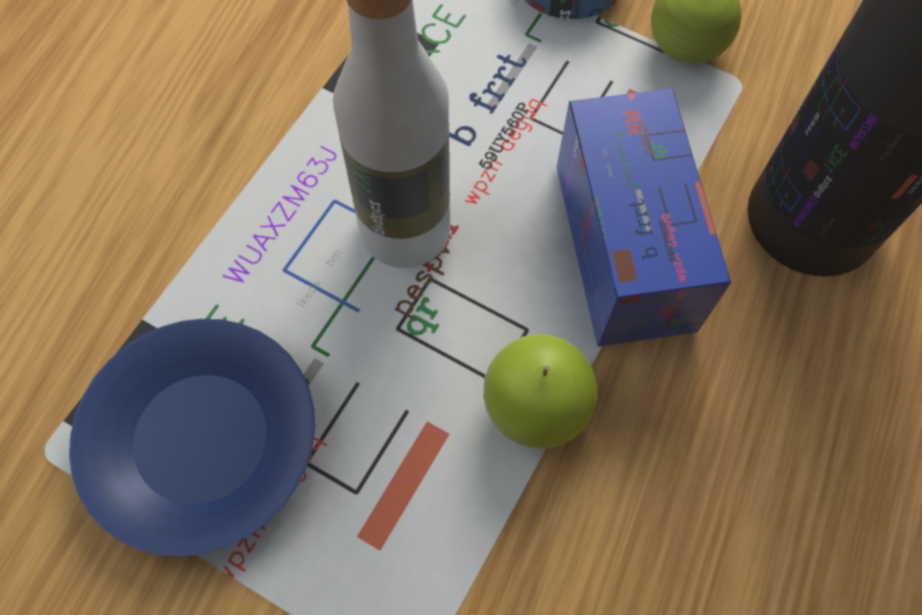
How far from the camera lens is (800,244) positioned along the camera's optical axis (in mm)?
551

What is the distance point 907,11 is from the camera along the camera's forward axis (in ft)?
1.279

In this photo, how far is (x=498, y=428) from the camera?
502 millimetres

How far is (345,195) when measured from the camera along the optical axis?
59.7cm

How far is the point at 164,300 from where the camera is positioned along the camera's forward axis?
565mm

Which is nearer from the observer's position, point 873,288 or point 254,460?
point 254,460

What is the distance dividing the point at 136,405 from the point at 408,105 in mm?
250

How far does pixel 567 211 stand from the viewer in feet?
1.934

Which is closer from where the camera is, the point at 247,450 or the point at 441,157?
the point at 441,157

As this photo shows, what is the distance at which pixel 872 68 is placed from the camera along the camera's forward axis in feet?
1.390

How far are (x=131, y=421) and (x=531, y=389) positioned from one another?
0.785 ft

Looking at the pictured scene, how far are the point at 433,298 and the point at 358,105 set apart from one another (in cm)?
16.4

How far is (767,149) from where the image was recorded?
61.4 cm

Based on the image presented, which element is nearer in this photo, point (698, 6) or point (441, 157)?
point (441, 157)

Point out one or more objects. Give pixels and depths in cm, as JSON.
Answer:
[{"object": "box", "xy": [639, 218], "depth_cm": 50.5}]

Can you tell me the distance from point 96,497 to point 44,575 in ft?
0.173

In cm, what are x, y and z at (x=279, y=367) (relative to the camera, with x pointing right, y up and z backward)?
(-10.8, -3.6, -53.1)

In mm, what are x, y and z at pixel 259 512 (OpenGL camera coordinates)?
(-112, -114, -496)
